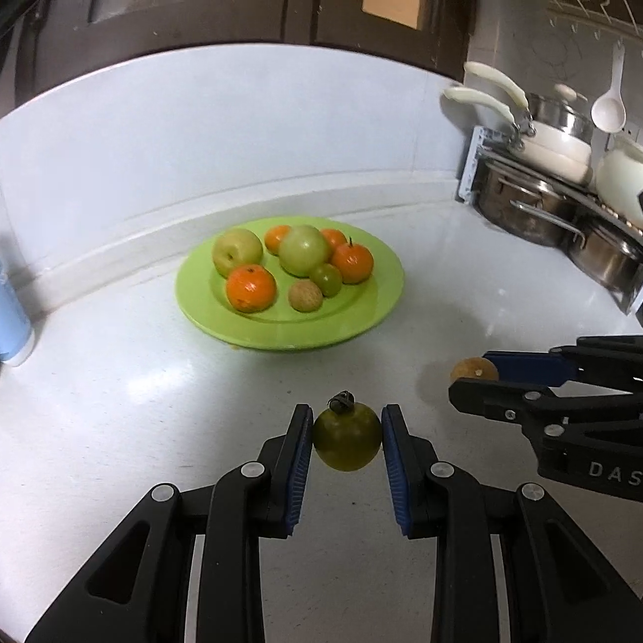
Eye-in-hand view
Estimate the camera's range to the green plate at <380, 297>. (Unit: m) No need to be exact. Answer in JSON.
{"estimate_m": 0.27}
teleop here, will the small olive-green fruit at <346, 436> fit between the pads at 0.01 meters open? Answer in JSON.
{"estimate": false}
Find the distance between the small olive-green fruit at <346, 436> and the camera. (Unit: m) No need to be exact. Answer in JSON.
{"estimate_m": 0.11}
